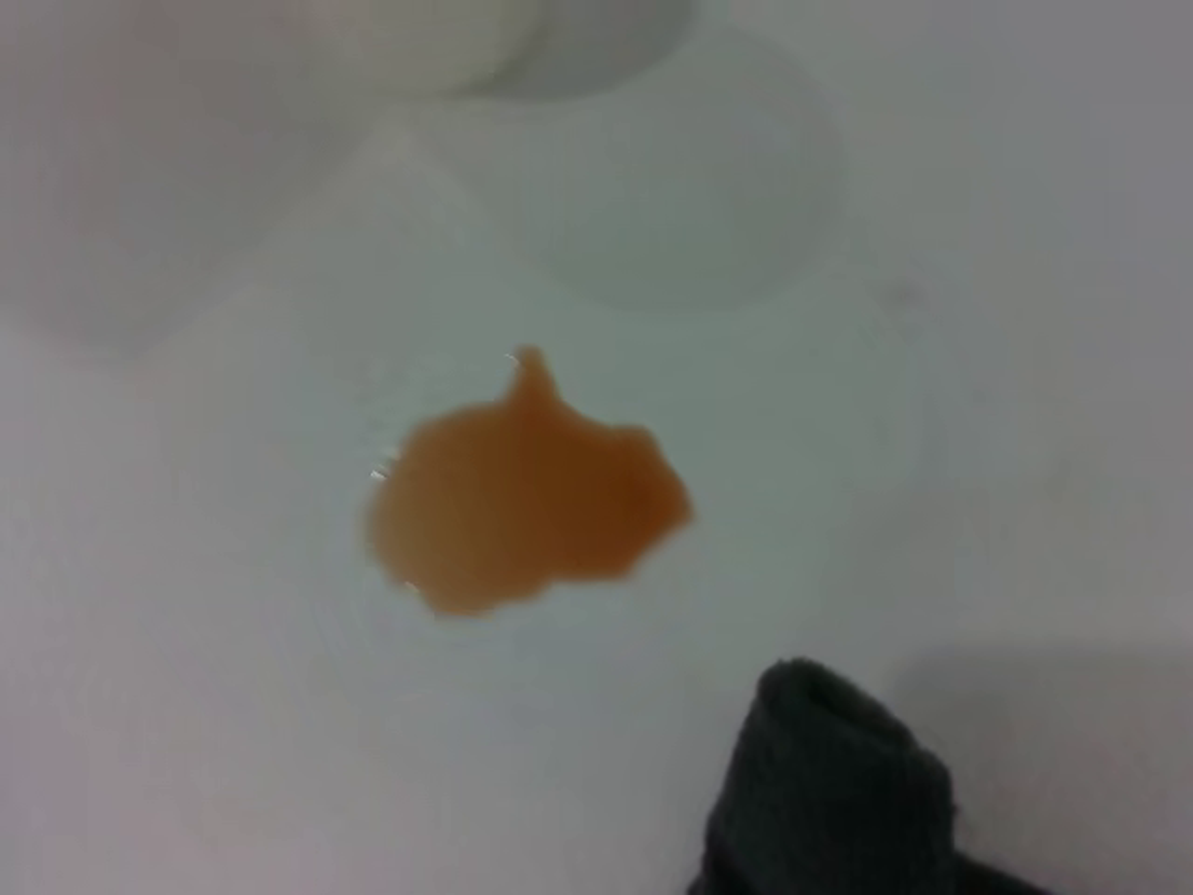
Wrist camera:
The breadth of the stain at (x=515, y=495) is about 53 mm.
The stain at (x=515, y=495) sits 228 mm from the camera.
